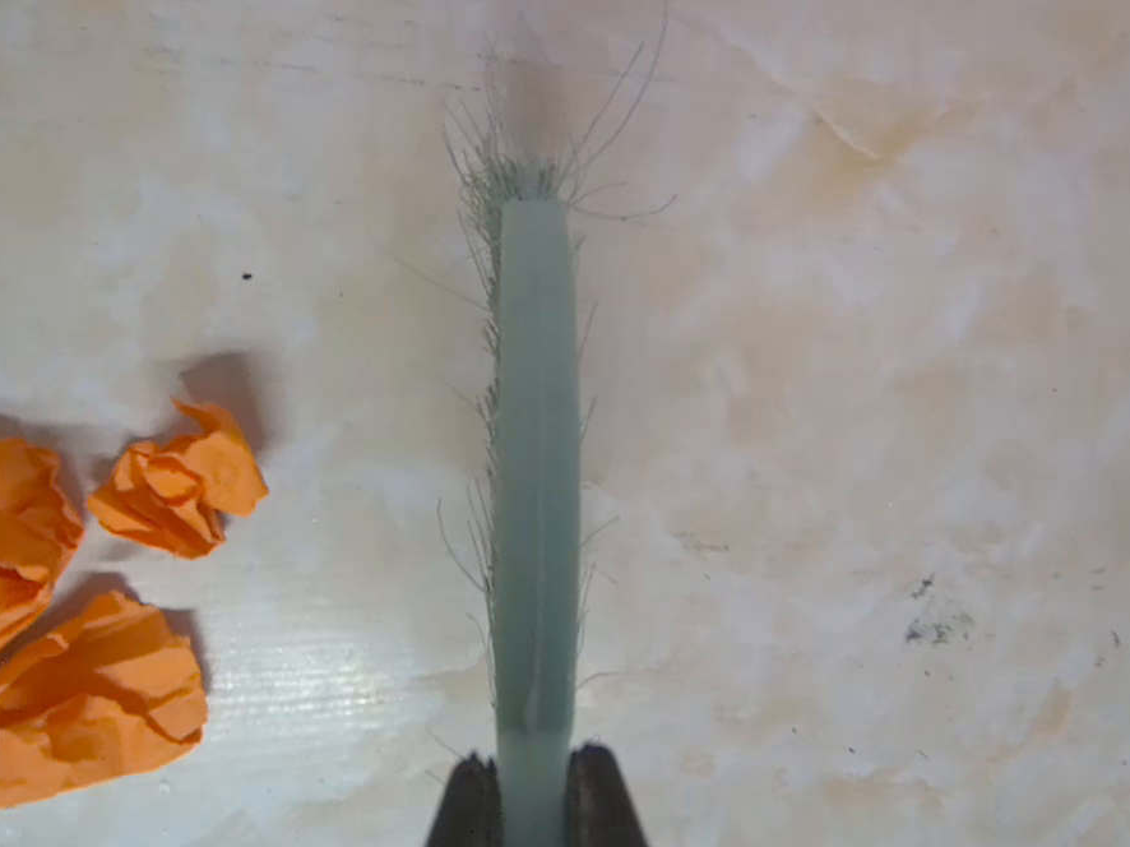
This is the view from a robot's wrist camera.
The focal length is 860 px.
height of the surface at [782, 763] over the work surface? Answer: Roughly 0 centimeters
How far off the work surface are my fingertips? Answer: Roughly 13 centimeters
